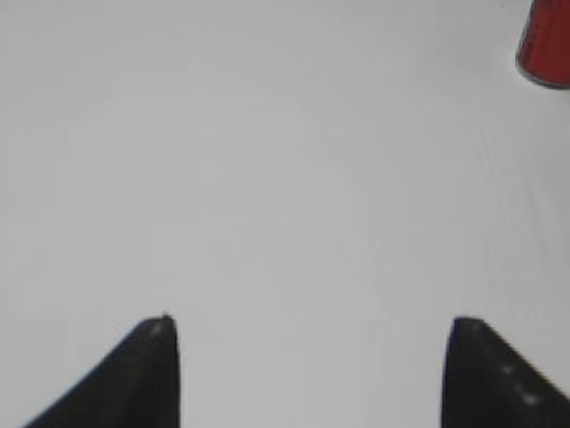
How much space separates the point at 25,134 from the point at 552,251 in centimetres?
36.0

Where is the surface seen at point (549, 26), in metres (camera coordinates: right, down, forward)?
(0.191, -0.135, 0.520)

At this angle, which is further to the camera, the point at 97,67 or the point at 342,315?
the point at 97,67

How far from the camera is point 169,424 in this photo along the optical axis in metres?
0.114

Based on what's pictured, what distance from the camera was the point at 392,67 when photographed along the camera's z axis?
0.558 meters

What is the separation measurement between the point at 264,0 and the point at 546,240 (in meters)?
0.316

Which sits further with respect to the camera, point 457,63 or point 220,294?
point 457,63

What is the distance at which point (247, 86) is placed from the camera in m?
0.545

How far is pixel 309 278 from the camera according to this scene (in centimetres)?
42.7

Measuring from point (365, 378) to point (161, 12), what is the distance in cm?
36.6

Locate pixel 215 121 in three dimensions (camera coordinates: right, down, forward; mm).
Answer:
(-50, -67, 521)

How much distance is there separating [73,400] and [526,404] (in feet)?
0.181

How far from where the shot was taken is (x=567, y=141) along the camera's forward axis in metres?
0.505

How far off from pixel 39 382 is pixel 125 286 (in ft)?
0.229

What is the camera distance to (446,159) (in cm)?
49.0

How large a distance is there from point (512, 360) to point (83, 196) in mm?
410

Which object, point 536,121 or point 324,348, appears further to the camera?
point 536,121

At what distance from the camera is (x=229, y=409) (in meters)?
0.383

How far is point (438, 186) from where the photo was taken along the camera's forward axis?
1.551 feet

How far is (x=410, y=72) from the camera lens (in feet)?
1.821

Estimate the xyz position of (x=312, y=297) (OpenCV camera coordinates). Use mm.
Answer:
(16, 48, 419)
